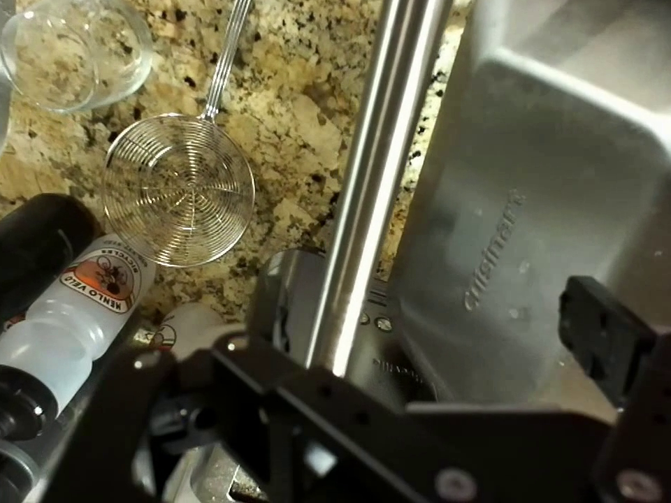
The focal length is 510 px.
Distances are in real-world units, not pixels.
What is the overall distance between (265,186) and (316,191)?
1.95 inches

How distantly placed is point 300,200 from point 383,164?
0.345m

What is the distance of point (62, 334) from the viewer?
415mm

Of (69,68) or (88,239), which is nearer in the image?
(69,68)

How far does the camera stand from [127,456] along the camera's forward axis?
8.1cm

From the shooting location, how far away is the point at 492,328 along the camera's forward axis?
28.5 centimetres

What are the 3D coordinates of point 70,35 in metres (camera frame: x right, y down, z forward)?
(-0.226, -0.185, 0.436)

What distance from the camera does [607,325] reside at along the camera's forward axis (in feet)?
0.444

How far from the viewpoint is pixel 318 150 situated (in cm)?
47.7

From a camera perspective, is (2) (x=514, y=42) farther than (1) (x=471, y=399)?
No

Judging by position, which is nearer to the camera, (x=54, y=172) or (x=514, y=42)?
(x=514, y=42)

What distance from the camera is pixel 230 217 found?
503 mm

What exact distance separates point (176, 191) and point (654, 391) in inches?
18.77

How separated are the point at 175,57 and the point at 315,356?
0.343 metres

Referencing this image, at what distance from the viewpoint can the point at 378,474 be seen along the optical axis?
73mm

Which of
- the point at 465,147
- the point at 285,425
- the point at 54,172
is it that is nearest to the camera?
the point at 285,425

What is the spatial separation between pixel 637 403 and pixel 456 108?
0.807ft

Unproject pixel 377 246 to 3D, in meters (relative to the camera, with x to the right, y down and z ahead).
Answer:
(0.015, -0.002, 0.183)

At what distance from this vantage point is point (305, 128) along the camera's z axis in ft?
1.532

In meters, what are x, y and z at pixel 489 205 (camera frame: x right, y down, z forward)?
(0.084, -0.025, 0.281)

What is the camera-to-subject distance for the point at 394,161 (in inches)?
6.51

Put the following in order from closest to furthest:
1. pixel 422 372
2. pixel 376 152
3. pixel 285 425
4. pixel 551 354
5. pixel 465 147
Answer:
1. pixel 285 425
2. pixel 376 152
3. pixel 551 354
4. pixel 465 147
5. pixel 422 372

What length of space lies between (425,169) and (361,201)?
19.5cm
